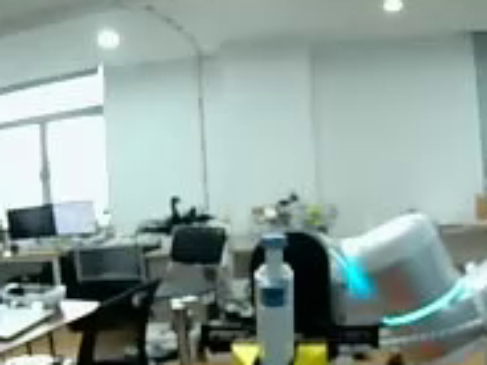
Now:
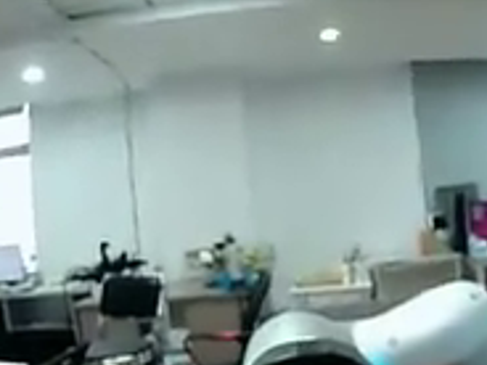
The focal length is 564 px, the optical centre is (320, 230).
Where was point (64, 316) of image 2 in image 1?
[133, 266]
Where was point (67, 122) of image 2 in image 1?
[140, 84]
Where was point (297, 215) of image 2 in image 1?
[360, 176]
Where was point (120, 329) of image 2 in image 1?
[187, 273]
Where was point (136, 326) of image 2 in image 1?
[201, 272]
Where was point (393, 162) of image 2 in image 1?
[454, 128]
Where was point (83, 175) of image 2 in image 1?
[155, 134]
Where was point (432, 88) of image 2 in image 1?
out of view
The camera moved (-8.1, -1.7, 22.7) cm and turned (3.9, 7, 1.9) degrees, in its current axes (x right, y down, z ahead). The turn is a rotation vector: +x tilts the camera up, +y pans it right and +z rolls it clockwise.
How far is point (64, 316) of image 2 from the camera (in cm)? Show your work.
In image 1: (133, 266)
Lens distortion: too large to triangulate
Depth by eye ~ 467.8 cm
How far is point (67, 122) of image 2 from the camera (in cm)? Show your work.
In image 1: (140, 84)
Lens distortion: too large to triangulate
Depth by eye ~ 481.2 cm
